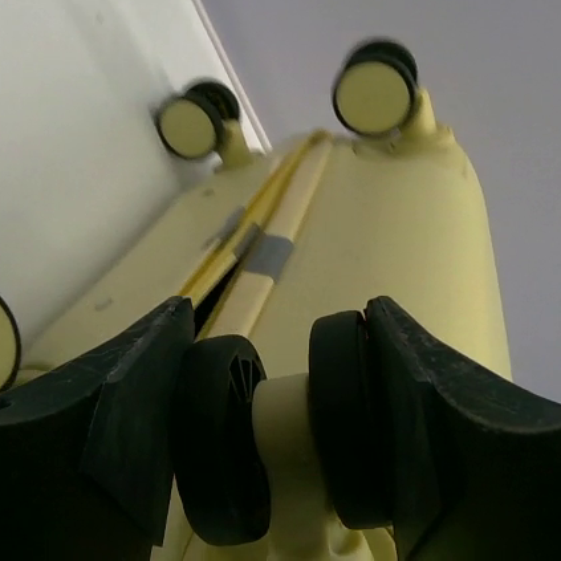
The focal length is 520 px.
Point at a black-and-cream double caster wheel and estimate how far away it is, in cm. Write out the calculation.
Location: (375, 86)
Edges: (375, 40), (375, 135)
Apparent size = 135 − 40 = 95 px
Physical size ≈ 6.1 cm
Depth = focal length × physical size / apparent size = 520 × 6.1 / 95 = 33.4 cm
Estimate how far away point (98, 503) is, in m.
0.080
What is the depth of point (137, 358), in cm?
9.9
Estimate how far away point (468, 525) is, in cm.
6.7
